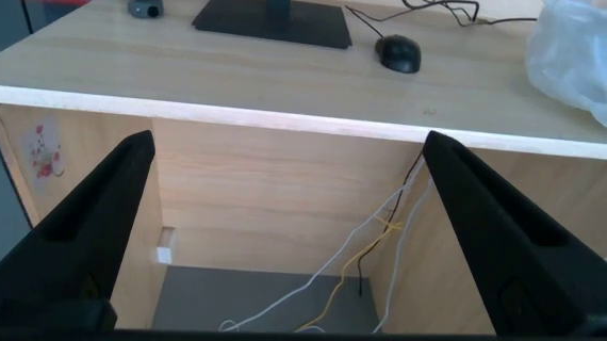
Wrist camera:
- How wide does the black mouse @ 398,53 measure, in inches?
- Roughly 2 in
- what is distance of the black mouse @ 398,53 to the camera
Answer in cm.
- Roughly 42 cm
